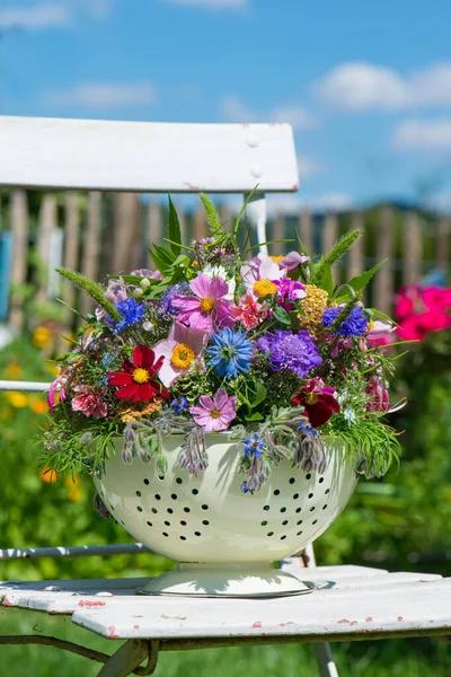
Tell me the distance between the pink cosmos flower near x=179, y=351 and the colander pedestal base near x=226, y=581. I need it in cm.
22 centimeters.

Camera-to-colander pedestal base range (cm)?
154 centimeters.

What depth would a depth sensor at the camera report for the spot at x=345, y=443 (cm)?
153 centimeters.

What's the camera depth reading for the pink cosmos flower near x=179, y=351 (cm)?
151 centimeters.

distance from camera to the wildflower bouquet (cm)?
148 centimeters.

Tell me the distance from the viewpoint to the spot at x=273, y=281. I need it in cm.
153 centimeters.

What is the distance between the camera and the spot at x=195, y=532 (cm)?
153 centimeters.

